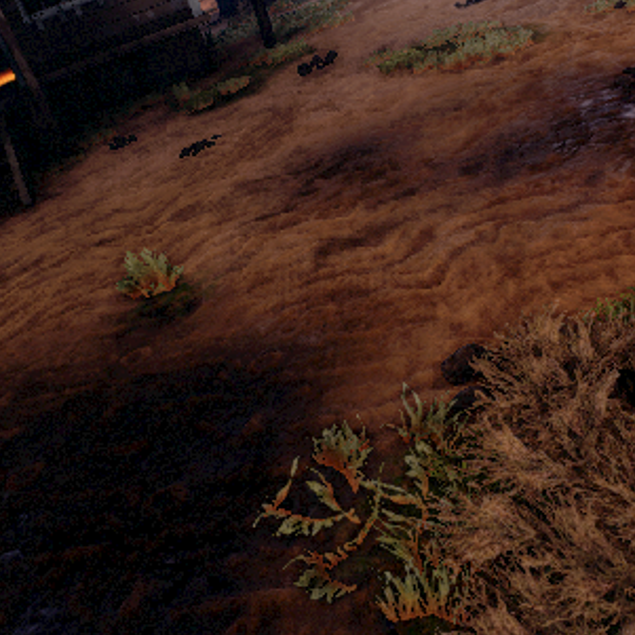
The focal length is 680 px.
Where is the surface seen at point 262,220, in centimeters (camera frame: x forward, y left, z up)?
(554, 46, 82)

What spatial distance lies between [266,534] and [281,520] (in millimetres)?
81

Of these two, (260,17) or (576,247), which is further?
(260,17)

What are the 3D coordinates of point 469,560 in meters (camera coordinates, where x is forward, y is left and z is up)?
(2.18, -0.47, -0.75)

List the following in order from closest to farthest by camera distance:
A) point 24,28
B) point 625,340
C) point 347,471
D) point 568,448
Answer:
point 568,448 → point 625,340 → point 347,471 → point 24,28

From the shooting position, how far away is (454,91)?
275 inches

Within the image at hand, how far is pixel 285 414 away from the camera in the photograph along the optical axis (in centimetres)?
340

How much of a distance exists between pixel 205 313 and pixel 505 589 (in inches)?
112

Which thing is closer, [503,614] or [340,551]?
[503,614]

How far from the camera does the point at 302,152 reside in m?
6.69

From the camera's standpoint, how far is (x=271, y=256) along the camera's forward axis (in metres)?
4.94

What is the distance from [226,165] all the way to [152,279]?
8.37 feet

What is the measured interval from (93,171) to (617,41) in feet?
20.9

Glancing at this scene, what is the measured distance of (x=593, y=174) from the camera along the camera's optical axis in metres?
4.63

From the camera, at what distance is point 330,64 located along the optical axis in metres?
9.76

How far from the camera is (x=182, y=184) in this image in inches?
276

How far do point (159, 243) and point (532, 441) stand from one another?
162 inches

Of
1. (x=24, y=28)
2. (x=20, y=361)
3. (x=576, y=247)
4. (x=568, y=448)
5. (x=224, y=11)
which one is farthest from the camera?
(x=224, y=11)

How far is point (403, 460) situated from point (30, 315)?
146 inches

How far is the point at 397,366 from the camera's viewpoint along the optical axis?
343 cm

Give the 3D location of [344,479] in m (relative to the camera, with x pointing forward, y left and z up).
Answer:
(2.91, -0.11, -0.67)

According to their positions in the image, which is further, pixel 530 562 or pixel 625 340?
pixel 625 340

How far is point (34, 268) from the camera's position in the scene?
6.23 m
